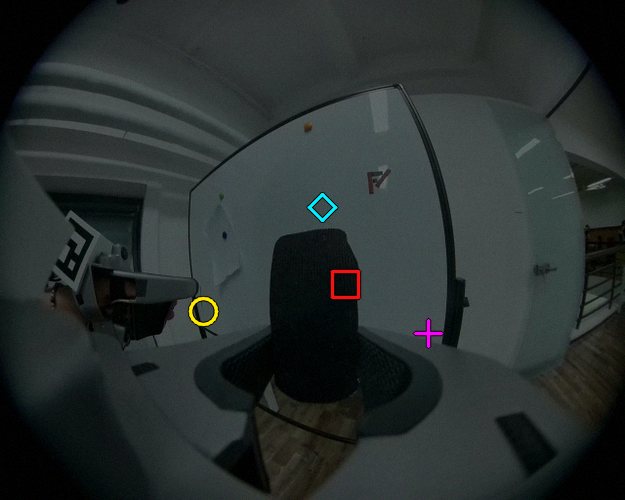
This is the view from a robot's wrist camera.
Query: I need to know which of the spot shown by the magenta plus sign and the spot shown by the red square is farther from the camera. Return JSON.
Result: {"estimate": "spot shown by the magenta plus sign"}
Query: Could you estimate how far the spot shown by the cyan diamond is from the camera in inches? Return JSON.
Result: {"estimate_in": 15.1}
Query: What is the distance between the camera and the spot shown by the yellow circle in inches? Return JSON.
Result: {"estimate_in": 28.3}
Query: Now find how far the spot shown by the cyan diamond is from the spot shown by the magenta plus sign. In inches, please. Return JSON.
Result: {"estimate_in": 16.4}
